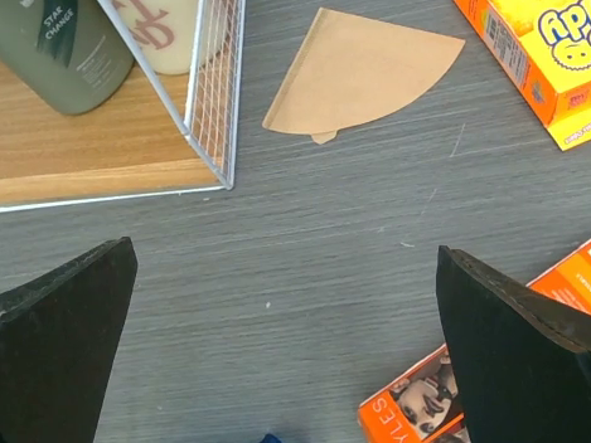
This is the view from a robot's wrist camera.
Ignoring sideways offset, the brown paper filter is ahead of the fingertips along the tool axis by 0.252m.
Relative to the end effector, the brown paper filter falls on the right.
